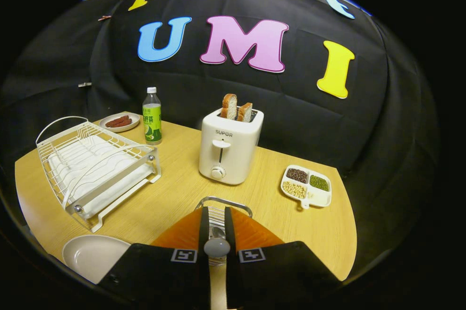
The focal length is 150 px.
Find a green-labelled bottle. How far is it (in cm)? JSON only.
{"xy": [152, 105], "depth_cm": 42.8}
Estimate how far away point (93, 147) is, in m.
0.404
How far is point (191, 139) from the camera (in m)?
0.569
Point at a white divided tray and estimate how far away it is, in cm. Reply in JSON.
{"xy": [318, 198], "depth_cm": 31.6}
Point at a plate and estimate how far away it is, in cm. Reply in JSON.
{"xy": [133, 116], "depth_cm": 66.5}
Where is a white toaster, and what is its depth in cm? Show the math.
Position in the image: (230, 136)
Opposite edges: (201, 138), (255, 149)
Apparent size = √((255 - 201)² + (149 - 138)²) = 55 px
True size ≈ 12.1 cm
Depth = focal length · true size / apparent size = 150 · 12.1 / 55 = 33.0 cm
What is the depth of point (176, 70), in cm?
61.0
